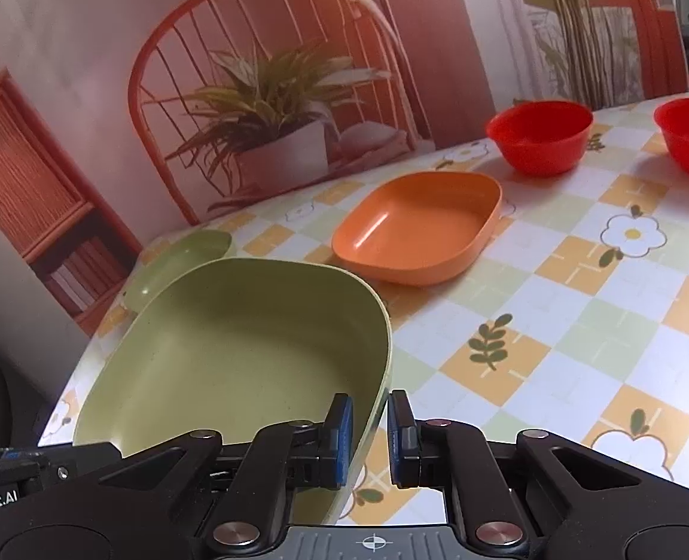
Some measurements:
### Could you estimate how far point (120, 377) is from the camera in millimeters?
188mm

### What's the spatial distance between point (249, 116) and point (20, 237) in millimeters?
498mm

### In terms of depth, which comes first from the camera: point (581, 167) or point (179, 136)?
point (581, 167)

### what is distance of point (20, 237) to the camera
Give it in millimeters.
680mm

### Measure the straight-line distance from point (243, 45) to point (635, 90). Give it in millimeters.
656mm

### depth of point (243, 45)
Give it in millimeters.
562mm

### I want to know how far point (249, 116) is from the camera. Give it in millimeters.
633mm

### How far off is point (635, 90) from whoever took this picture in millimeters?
616mm

